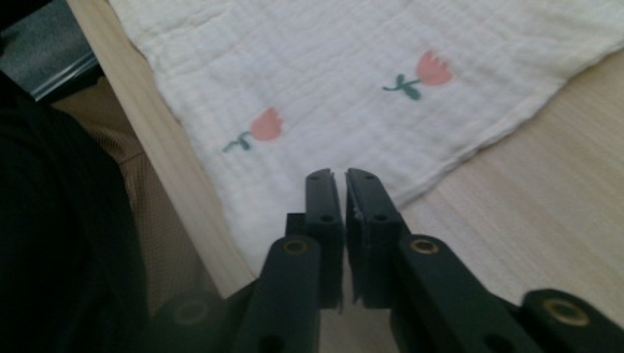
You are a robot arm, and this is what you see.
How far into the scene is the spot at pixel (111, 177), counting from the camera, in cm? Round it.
about 22 cm

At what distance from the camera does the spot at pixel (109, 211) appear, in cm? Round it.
about 20 cm

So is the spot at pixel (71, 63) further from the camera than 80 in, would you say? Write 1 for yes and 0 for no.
0

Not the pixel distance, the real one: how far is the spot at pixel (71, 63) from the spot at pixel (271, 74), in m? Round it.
about 1.46 m

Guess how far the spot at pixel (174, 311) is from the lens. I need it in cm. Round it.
about 5 cm

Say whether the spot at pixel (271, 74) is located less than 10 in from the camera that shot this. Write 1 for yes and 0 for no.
1

